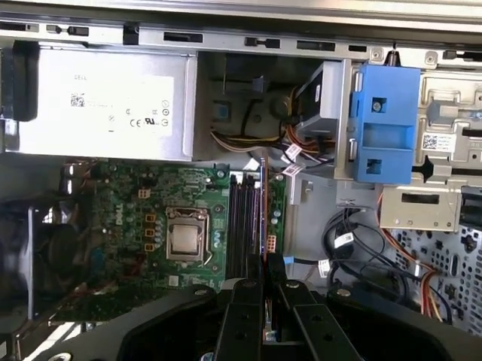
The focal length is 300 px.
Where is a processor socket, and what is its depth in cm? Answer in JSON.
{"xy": [188, 223], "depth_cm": 36.5}
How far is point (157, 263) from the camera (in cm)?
37.4
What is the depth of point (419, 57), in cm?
20.9
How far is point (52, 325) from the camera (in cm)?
31.0
